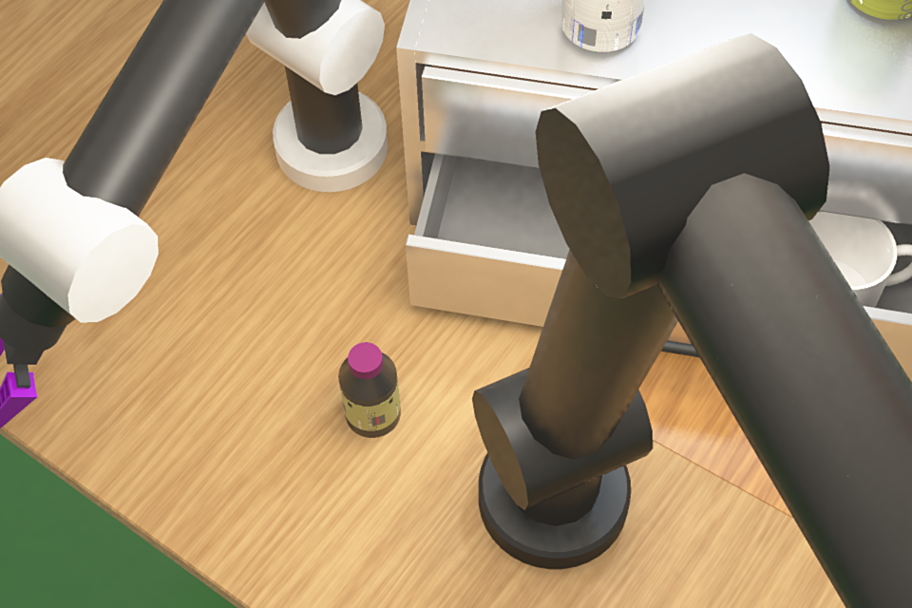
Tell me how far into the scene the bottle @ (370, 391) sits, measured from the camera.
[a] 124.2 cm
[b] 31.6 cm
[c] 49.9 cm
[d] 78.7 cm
a
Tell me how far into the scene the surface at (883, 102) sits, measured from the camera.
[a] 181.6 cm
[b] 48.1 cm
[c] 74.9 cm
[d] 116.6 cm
d
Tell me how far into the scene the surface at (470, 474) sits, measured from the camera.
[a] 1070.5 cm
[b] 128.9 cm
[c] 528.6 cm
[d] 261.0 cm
b
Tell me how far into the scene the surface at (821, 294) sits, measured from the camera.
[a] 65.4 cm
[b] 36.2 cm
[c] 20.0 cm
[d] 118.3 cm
a
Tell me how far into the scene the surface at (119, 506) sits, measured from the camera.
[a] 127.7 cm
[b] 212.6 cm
a
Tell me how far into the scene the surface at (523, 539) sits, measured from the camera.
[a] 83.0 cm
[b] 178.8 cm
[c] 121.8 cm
c
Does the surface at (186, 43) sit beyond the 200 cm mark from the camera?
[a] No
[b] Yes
a
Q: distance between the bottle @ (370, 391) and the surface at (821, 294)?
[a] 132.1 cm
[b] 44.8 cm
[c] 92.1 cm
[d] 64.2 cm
d
